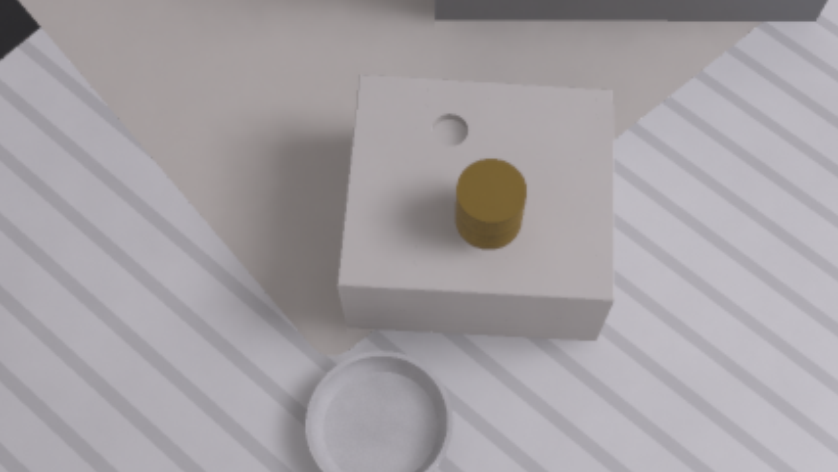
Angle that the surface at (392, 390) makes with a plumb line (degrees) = 90
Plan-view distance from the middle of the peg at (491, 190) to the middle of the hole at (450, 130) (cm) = 4.5
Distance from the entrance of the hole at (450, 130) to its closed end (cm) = 0.5
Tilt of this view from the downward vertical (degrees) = 23
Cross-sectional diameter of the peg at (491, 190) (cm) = 2.8
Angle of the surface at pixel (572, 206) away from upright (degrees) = 90
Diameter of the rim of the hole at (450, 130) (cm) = 1.6
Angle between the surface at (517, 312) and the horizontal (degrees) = 90
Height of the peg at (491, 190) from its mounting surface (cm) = 2.8
